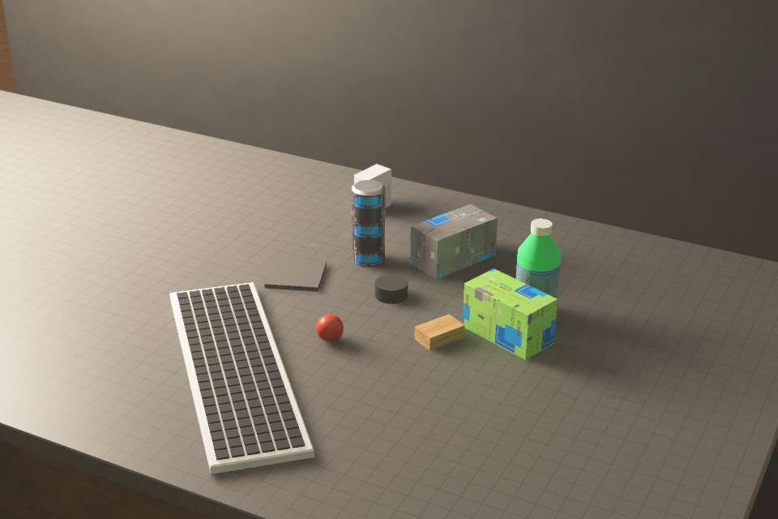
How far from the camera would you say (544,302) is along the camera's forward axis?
171.3 centimetres

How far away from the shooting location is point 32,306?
1838 millimetres

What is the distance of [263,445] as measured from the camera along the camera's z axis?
1515mm

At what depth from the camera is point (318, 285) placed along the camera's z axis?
6.185 feet

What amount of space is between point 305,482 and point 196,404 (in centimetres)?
20.8

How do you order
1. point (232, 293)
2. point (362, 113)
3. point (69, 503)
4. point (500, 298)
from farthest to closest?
1. point (69, 503)
2. point (362, 113)
3. point (232, 293)
4. point (500, 298)

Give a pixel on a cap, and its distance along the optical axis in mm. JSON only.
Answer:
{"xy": [391, 289], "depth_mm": 1845}

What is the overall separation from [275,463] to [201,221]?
0.685m

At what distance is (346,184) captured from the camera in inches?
87.50

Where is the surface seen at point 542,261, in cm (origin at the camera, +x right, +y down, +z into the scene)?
(22.1, 0.3, 175.0)

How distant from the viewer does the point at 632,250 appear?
2007 mm

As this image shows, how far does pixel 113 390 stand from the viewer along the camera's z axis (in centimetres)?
164.6

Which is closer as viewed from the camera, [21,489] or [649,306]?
[649,306]

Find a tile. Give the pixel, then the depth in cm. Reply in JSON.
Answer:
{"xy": [295, 274], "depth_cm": 191.3}

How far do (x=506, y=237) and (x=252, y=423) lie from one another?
2.172 ft

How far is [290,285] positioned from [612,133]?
2.350 ft

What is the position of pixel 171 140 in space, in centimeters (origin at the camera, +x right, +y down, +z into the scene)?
(-42.9, -23.4, 239.2)

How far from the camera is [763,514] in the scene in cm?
244.3
